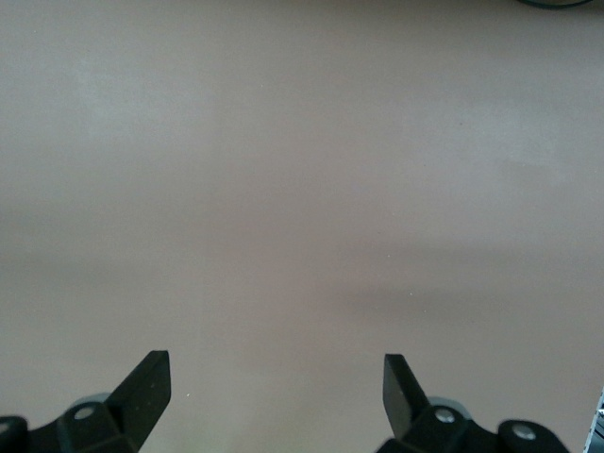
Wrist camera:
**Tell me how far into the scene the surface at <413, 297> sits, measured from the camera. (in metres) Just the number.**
0.627

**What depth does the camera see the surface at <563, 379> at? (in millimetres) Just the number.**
675

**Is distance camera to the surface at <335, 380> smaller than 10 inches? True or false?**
false

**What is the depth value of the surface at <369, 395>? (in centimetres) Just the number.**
65.9

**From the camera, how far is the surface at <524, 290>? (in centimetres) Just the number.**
63.6

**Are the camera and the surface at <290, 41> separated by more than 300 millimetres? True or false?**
true

